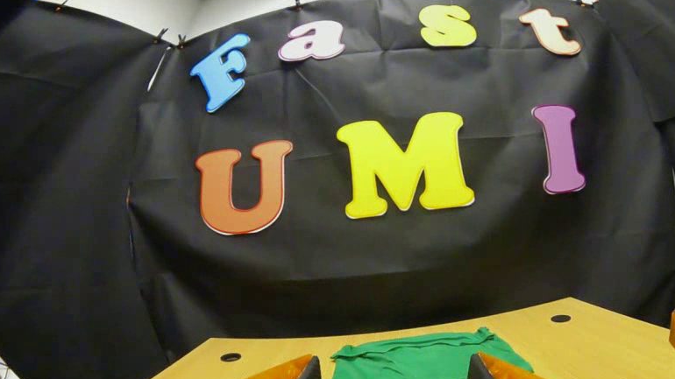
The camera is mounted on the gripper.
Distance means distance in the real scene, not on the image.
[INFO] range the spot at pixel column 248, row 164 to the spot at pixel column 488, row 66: 81.9 cm
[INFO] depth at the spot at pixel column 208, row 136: 86.9 cm
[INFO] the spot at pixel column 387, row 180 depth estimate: 73.8 cm
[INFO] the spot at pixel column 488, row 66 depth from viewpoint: 74.0 cm
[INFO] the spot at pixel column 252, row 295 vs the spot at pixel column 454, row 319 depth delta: 10.0 cm
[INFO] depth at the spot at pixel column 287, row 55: 85.3 cm
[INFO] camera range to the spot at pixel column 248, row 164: 82.0 cm
